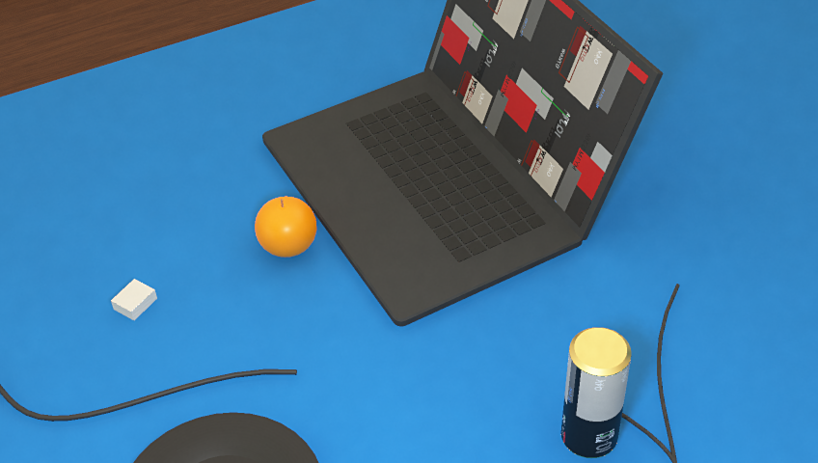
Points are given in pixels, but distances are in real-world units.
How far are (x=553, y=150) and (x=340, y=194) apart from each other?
24.2cm

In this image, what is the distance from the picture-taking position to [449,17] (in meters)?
1.431

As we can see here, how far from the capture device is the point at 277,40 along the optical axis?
1.560m

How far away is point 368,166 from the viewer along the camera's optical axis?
1.368 m

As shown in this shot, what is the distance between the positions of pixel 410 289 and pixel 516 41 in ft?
1.029

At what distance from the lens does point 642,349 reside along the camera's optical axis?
1.185 metres

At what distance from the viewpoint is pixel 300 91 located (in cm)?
148.6

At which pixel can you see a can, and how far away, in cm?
[594,392], 102.1 cm

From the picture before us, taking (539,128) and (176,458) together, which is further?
(539,128)

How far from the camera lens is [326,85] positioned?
1.492 meters

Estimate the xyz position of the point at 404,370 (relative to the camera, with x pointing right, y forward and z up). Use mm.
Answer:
(-4, 1177, -138)

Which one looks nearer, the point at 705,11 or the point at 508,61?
the point at 508,61

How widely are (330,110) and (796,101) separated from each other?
1.856 ft

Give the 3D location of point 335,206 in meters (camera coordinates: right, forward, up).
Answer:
(-0.082, 1.324, 0.027)

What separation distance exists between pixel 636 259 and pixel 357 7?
569 millimetres

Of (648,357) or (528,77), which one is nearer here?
(648,357)

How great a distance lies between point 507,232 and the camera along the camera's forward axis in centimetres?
128.5

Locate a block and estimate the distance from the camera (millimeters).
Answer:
[134,299], 1235 millimeters

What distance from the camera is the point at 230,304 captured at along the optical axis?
1.245 metres
